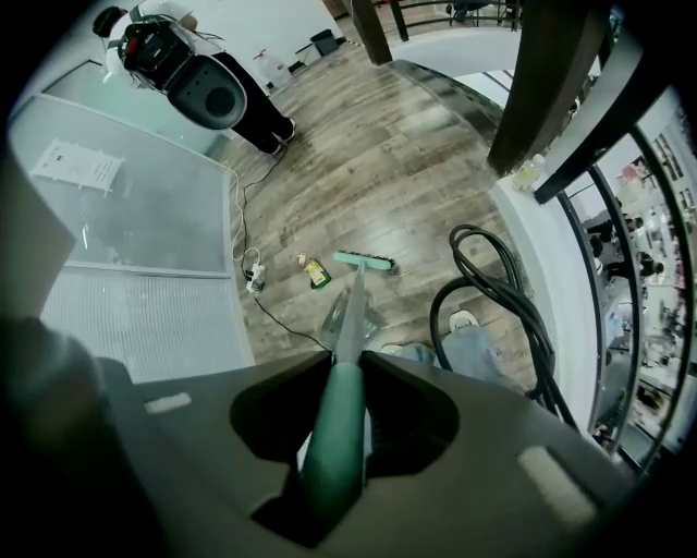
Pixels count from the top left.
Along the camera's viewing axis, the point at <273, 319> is 1050 mm out.
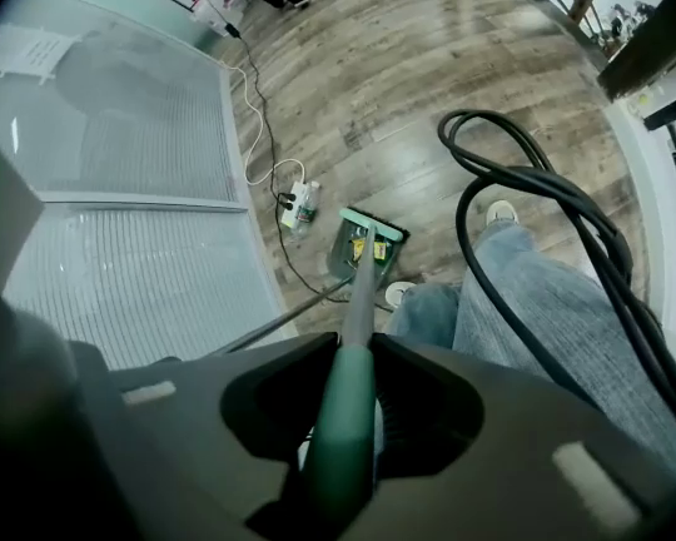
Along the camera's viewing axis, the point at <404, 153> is 604 mm out.
